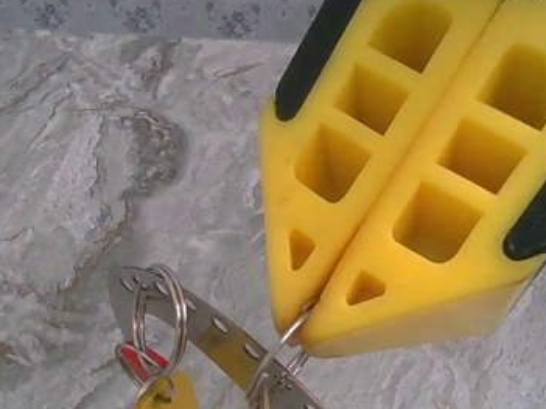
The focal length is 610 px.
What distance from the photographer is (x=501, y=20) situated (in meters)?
0.09

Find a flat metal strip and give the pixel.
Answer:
(213, 327)

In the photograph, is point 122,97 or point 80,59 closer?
point 122,97

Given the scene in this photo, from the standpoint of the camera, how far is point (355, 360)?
0.35 meters

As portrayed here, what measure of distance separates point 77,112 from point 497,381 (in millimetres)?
409

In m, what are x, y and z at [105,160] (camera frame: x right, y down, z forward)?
(-0.137, -0.035, 0.498)

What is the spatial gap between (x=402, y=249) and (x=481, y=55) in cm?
3.1

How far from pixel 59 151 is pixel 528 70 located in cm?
46.7

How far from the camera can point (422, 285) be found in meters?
0.09

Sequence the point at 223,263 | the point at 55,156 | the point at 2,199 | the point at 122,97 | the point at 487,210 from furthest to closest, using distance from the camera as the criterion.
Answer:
1. the point at 122,97
2. the point at 55,156
3. the point at 2,199
4. the point at 223,263
5. the point at 487,210

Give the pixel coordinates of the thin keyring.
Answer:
(265, 408)

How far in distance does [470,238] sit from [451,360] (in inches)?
11.28

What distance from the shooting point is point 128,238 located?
0.43 metres

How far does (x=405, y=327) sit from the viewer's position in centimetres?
9.8

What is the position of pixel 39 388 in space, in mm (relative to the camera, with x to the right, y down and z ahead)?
(-136, 107, 344)

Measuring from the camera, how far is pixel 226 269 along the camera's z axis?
40.8cm

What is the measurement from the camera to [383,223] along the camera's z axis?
95 millimetres

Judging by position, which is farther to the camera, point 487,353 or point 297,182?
point 487,353

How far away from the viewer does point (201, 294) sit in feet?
1.29
